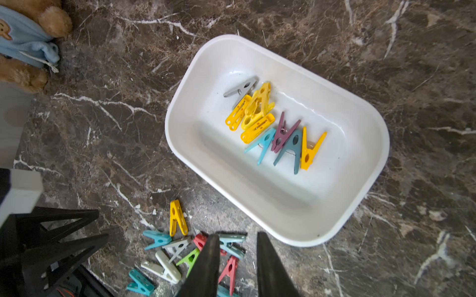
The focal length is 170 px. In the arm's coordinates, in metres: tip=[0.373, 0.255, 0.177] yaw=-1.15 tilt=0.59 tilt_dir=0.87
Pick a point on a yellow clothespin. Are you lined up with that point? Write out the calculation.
Yellow clothespin: pixel (310, 153)
Where the gripper would land: (268, 190)
Error right in the picture ≈ 0.057 m
Error up in the picture ≈ 0.052 m
Picture right, in the arm's axes = (cos(yaw), sin(yaw)) = (cos(-1.15), sin(-1.15)) = (0.408, -0.913)
Picture up, in the arm's axes = (-sin(yaw), cos(yaw)) = (0.913, 0.408)
Move = error right · picture right + error up · picture up = 0.057 · (0.408, -0.913) + 0.052 · (0.913, 0.408) = (0.071, -0.031) m
Goal = tip + move = (0.373, 0.255) + (0.071, -0.031) = (0.444, 0.224) m
Distance to move = √(0.071² + (-0.031)²) = 0.077 m
Lined up (within 0.02 m)? 0.077 ≥ 0.02, so no
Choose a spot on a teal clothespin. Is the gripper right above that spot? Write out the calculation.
Teal clothespin: pixel (265, 140)
Where the gripper would land: (268, 190)
Error right in the picture ≈ -0.002 m
Error up in the picture ≈ 0.068 m
Picture right, in the arm's axes = (cos(yaw), sin(yaw)) = (cos(-1.15), sin(-1.15)) = (0.408, -0.913)
Picture up, in the arm's axes = (-sin(yaw), cos(yaw)) = (0.913, 0.408)
Move = error right · picture right + error up · picture up = -0.002 · (0.408, -0.913) + 0.068 · (0.913, 0.408) = (0.061, 0.030) m
Goal = tip + move = (0.373, 0.255) + (0.061, 0.030) = (0.434, 0.285) m
Distance to move = √(0.061² + 0.030²) = 0.068 m
Lined up (within 0.02 m)? 0.068 ≥ 0.02, so no
